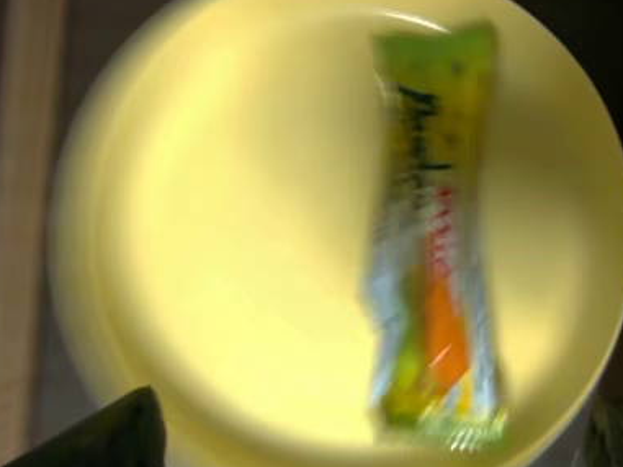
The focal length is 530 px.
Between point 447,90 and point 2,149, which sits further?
point 2,149

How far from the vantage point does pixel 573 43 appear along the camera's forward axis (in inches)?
6.90

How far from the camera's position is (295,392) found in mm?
183

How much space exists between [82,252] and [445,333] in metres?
0.124

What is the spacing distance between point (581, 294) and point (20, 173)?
19.9cm

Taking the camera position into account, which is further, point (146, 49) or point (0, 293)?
point (0, 293)

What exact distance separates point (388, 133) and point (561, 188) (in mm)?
60

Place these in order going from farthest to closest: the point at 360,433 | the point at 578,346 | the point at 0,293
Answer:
the point at 0,293
the point at 360,433
the point at 578,346

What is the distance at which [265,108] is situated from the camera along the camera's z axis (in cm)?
18.9

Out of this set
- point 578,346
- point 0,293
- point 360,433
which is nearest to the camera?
point 578,346

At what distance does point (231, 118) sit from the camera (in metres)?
0.190

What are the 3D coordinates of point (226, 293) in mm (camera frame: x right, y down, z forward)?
(-29, 21, 189)

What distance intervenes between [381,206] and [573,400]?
8.6 cm

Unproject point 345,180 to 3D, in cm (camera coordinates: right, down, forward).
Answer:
(1.2, -1.8, 18.4)

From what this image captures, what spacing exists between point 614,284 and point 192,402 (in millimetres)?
144

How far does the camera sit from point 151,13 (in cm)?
19.9

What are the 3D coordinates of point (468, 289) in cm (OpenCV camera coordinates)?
(5.0, 1.8, 16.5)

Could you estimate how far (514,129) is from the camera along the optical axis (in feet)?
0.548

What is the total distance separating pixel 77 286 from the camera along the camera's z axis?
19.5 cm

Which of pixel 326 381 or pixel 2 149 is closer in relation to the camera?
pixel 326 381

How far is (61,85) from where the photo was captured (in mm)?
203

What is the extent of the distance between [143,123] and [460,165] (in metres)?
0.109

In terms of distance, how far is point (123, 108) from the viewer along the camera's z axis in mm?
185
